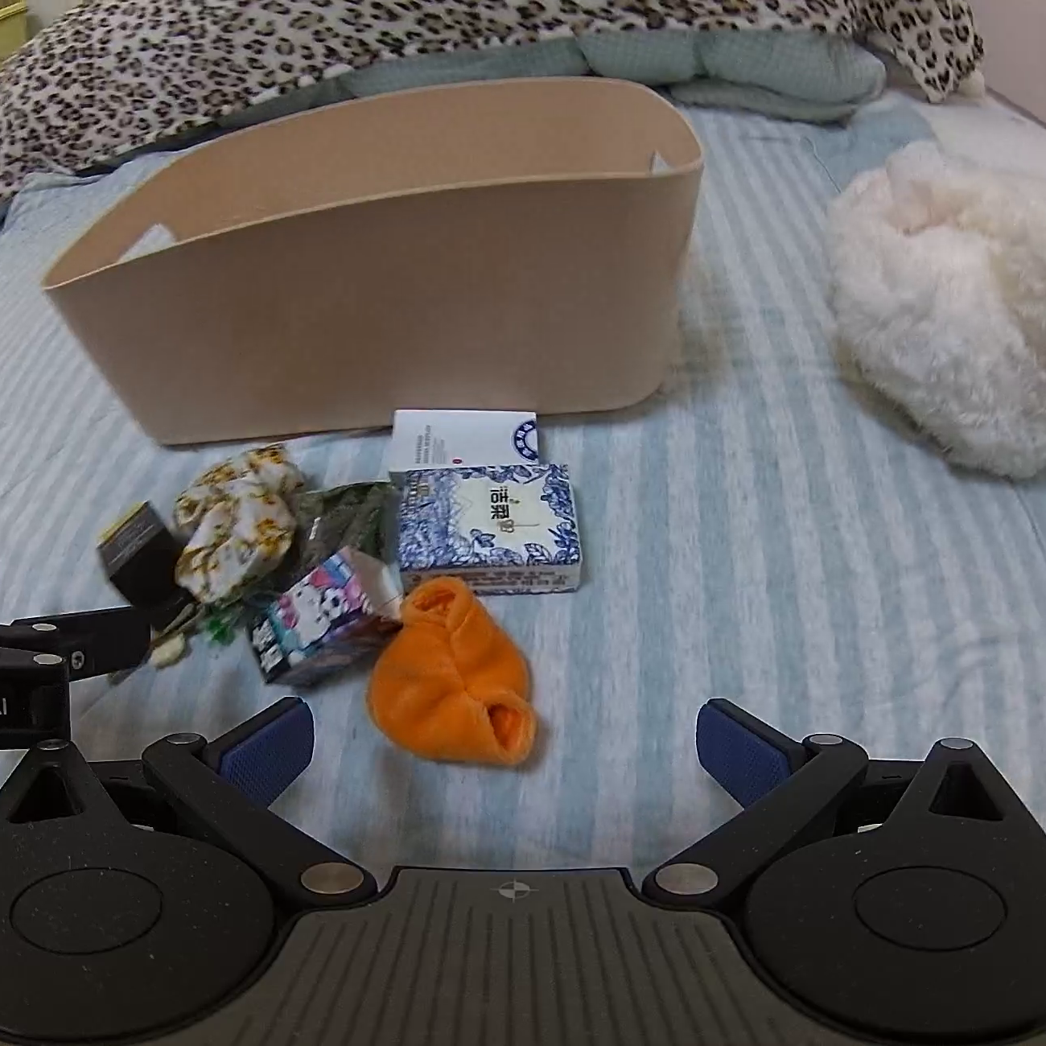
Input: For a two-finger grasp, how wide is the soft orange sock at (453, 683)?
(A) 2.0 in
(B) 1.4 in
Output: (A) 2.0 in
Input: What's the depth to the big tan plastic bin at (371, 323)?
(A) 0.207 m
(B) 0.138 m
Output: (A) 0.207 m
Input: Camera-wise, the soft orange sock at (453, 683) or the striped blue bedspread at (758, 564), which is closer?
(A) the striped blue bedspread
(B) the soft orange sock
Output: (B) the soft orange sock
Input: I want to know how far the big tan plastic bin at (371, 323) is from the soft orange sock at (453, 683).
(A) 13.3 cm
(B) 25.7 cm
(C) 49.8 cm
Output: (A) 13.3 cm
